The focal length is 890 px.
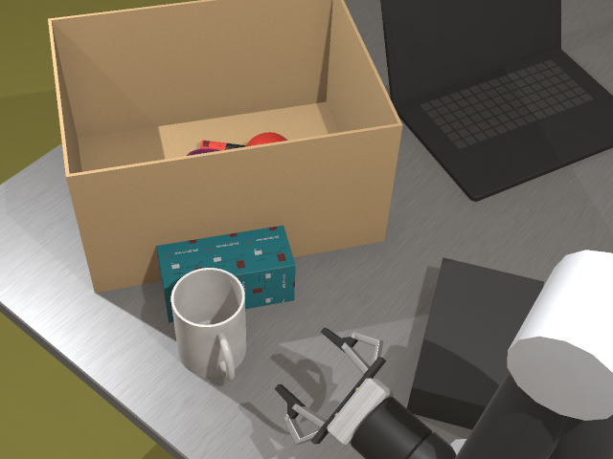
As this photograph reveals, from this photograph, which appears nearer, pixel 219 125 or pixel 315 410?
pixel 315 410

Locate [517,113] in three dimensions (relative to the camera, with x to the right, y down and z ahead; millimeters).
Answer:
(334, -184, 1409)

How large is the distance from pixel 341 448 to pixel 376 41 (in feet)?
2.520

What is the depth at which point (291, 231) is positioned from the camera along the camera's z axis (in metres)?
1.177

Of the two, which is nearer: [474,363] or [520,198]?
[474,363]

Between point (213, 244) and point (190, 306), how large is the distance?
0.086 meters

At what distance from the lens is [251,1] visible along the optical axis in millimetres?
1245

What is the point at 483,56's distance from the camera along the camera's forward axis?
145.3 cm

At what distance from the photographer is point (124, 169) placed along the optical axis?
1016mm

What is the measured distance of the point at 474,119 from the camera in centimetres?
139.6

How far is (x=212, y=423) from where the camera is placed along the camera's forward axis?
1.053 metres

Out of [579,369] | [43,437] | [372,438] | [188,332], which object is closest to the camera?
[579,369]

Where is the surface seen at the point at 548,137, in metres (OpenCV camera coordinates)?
(0.374, -0.143, 1.376)

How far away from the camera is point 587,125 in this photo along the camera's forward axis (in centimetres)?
139.6

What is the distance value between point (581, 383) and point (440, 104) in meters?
0.826

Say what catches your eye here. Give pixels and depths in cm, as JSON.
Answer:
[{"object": "mug", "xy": [210, 306], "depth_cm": 112.0}]

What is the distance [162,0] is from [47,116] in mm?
630

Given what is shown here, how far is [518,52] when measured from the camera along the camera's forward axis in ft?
4.863
